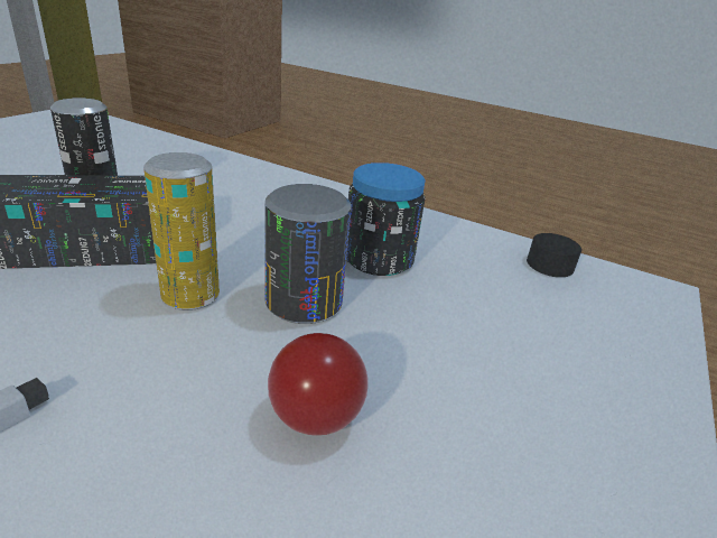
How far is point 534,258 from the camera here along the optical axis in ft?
1.909

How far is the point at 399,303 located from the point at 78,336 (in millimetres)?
287

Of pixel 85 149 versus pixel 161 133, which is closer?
pixel 85 149

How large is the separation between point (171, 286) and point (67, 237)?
0.439 feet

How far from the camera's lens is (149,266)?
517 mm

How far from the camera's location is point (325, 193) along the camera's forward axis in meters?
0.442

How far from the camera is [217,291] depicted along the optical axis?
47.3 centimetres

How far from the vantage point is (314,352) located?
323 mm

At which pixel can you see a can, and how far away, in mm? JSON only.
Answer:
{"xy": [305, 251], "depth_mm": 414}

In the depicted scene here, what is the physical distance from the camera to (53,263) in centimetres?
49.7

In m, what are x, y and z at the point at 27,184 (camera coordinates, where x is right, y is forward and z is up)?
(-0.328, 0.497, 0.084)

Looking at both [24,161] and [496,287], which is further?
[24,161]

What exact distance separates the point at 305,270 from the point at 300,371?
0.125m

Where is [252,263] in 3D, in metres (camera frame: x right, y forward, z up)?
(-0.114, 0.540, 0.005)

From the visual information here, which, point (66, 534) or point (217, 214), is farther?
point (217, 214)

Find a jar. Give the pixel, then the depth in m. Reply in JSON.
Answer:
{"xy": [384, 218], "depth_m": 0.501}

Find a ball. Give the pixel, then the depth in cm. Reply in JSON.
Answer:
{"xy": [317, 383], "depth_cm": 31.3}

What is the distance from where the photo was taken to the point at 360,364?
1.100ft

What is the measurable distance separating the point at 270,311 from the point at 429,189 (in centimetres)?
224.7

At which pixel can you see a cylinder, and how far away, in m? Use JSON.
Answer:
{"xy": [553, 254], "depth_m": 0.563}

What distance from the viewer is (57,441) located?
328 millimetres
